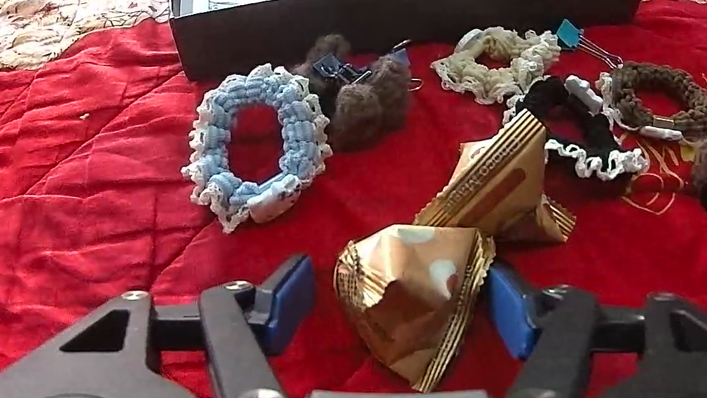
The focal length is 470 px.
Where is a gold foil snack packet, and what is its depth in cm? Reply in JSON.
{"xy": [406, 285], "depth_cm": 12.6}
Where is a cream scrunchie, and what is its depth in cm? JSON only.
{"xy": [533, 52], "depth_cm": 24.1}
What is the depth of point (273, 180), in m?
0.179
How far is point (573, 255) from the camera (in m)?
0.178
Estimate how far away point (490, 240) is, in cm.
15.6
